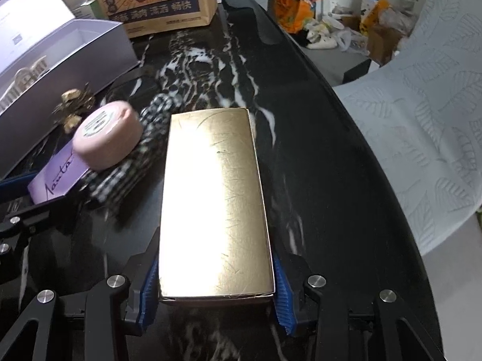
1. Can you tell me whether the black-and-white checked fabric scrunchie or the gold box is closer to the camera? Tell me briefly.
The gold box.
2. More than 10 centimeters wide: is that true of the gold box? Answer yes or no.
No
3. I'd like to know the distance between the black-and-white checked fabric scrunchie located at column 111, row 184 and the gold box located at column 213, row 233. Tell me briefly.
They're about 8.3 centimeters apart.
